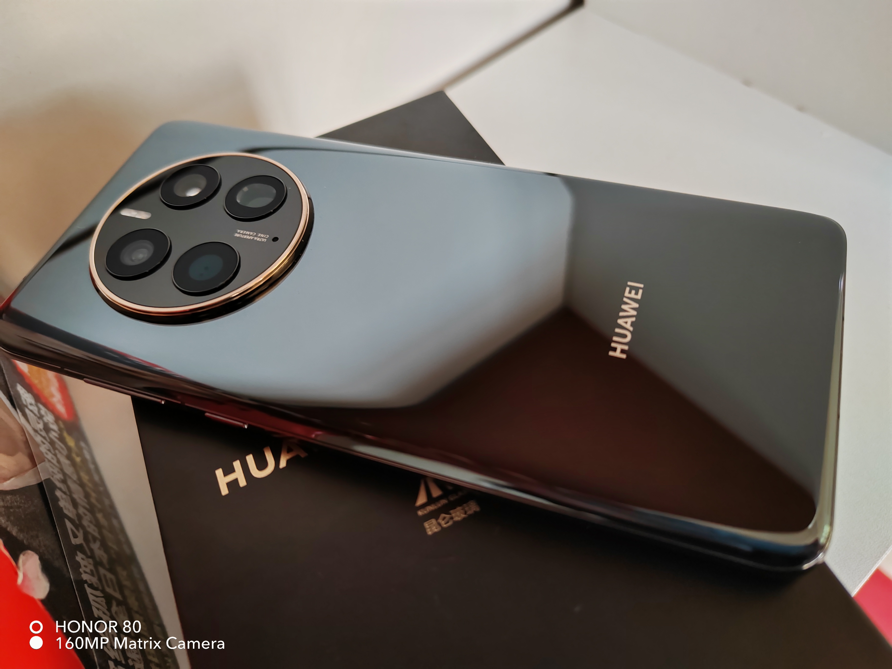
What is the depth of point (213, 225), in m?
0.148
